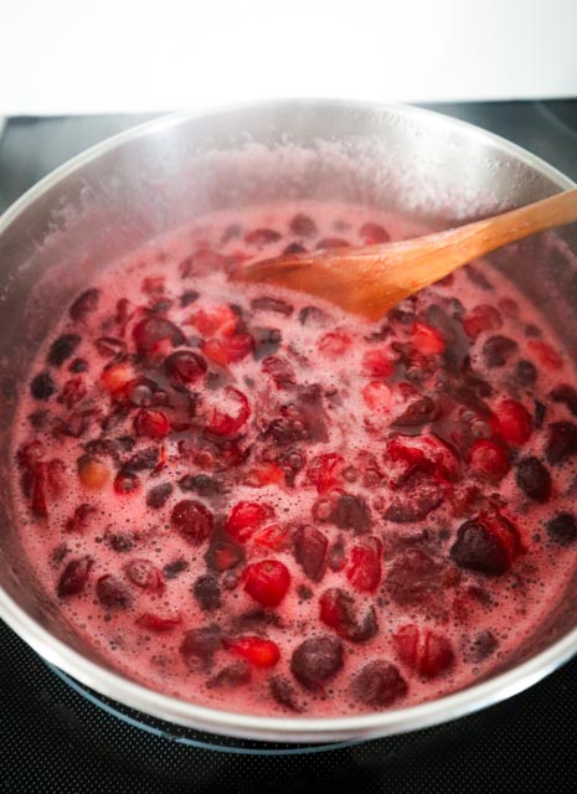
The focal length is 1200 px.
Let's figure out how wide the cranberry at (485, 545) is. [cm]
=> Approximately 2 centimetres
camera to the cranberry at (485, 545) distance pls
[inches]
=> Approximately 15 inches
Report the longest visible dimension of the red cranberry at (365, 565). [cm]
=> Approximately 2 centimetres
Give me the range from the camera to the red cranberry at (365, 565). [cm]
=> Approximately 39 centimetres
